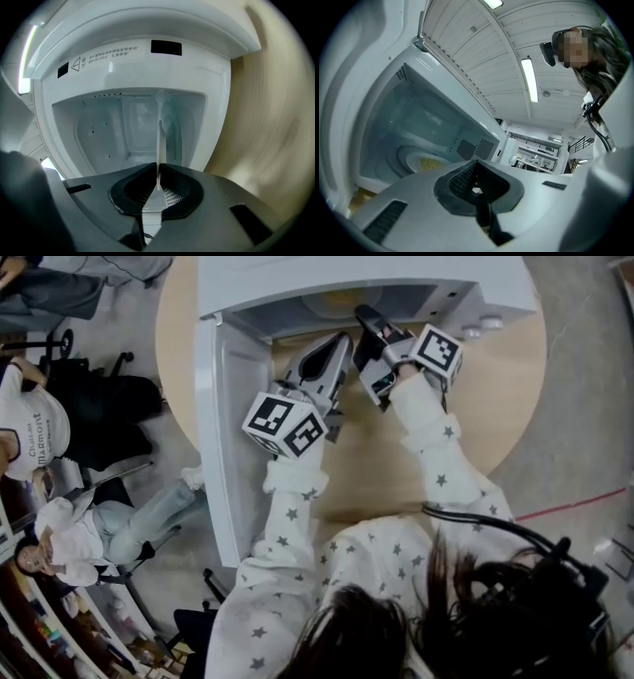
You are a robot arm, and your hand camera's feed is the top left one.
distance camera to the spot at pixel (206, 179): 0.05 meters
